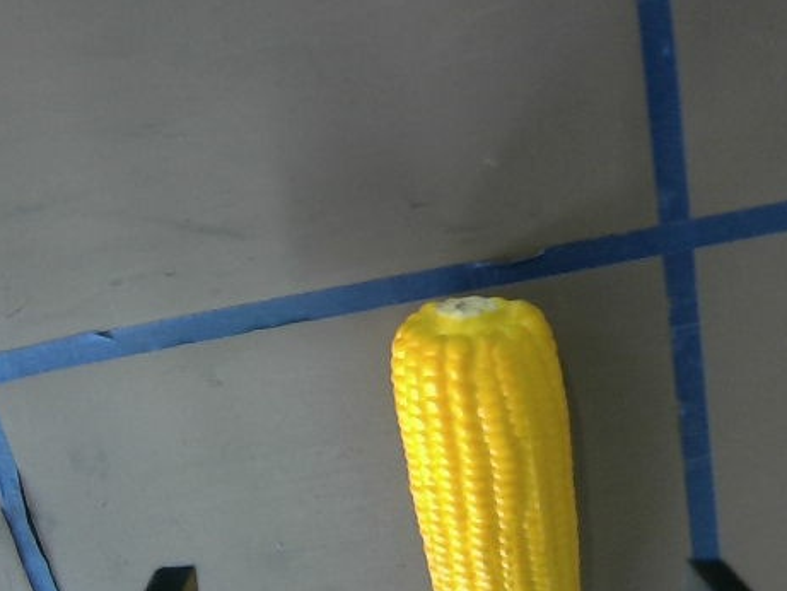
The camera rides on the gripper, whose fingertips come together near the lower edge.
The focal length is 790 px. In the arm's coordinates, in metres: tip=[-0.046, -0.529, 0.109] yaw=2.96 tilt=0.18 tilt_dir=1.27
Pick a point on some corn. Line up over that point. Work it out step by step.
Corn: at (478, 385)
Spot straight below the gripper: (420, 428)
Error right in the picture ≈ 0.016 m
Error up in the picture ≈ 0.015 m
Picture right, in the arm's axes = (cos(yaw), sin(yaw)) = (cos(2.96), sin(2.96)) = (-0.984, 0.181)
Picture up, in the arm's axes = (-sin(yaw), cos(yaw)) = (-0.181, -0.984)
Move = error right × picture right + error up × picture up = 0.016 × (-0.984, 0.181) + 0.015 × (-0.181, -0.984) = (-0.018, -0.012) m
New position = tip + move = (-0.046, -0.529) + (-0.018, -0.012) = (-0.064, -0.541) m
Distance to move = √((-0.018)² + (-0.012)²) = 0.022 m
Already lined up (within 0.02 m)? 0.022 ≥ 0.02, so no
